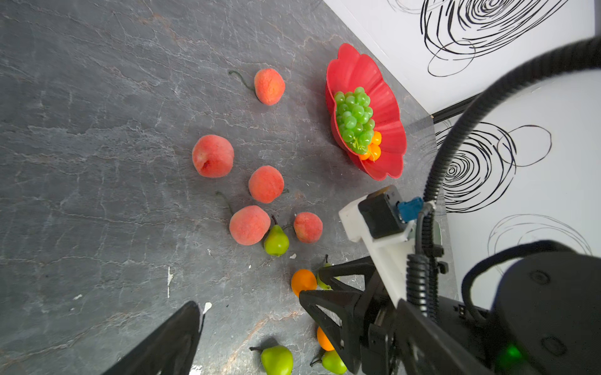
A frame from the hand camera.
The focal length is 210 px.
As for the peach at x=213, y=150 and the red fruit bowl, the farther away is the red fruit bowl.
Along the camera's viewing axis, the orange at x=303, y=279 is 26 cm out.
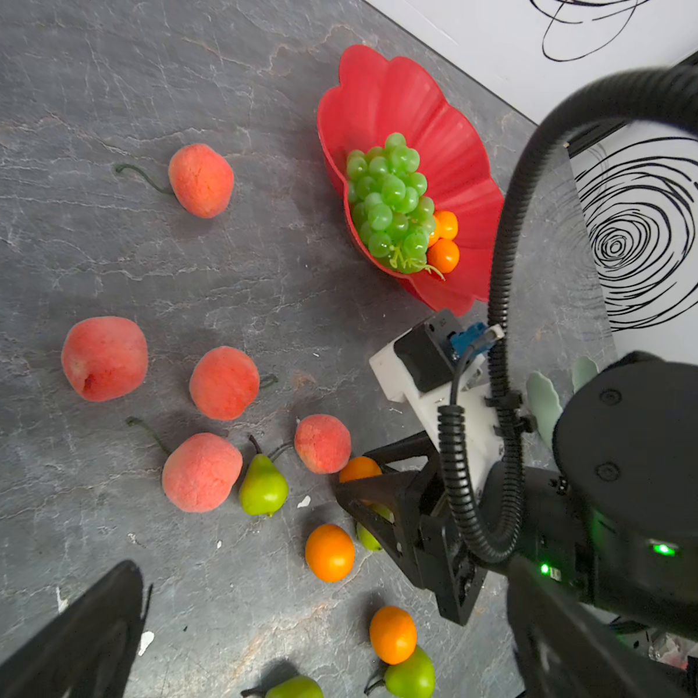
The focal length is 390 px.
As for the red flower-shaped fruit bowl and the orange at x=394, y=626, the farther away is the red flower-shaped fruit bowl.
